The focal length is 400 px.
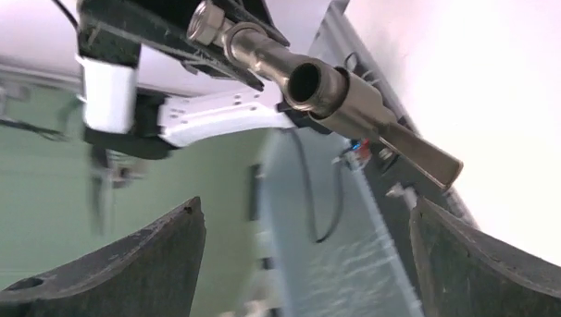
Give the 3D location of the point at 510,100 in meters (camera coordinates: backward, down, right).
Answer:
(-0.380, -0.058, 0.230)

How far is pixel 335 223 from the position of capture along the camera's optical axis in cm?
66.1

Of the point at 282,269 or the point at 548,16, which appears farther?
the point at 282,269

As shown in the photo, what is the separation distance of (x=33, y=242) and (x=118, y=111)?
4.121 feet

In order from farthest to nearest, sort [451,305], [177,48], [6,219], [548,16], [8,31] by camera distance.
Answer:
[6,219]
[8,31]
[548,16]
[177,48]
[451,305]

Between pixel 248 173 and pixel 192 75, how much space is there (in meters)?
0.39

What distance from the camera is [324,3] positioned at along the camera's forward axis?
2.605 feet

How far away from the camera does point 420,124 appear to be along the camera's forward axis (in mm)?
502

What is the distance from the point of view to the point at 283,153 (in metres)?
0.93

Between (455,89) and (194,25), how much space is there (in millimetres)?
331

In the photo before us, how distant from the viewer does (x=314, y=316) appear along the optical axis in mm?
689

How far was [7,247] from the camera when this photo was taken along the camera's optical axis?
149.0 centimetres

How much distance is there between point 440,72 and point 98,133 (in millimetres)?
463

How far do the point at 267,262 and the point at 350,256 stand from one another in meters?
0.35

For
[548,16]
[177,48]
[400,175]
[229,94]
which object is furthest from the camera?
[229,94]

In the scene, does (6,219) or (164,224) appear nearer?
(164,224)

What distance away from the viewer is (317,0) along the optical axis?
31.02 inches

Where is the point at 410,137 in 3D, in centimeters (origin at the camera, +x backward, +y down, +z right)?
(-17.0, -0.9, 5.7)

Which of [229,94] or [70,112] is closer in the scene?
[229,94]

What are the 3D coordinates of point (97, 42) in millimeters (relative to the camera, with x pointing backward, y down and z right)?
(-390, -109, -172)

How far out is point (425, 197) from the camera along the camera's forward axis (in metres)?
0.47

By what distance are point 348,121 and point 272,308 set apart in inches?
28.89

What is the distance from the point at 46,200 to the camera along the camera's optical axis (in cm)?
150.6
